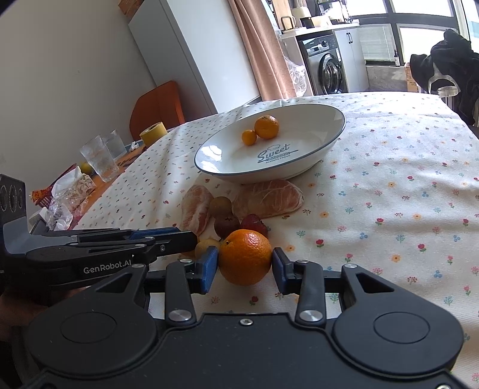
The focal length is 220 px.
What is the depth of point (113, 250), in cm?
11.7
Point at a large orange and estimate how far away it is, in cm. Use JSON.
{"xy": [245, 257], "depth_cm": 12.7}
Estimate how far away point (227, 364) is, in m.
0.039
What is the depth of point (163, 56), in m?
1.010
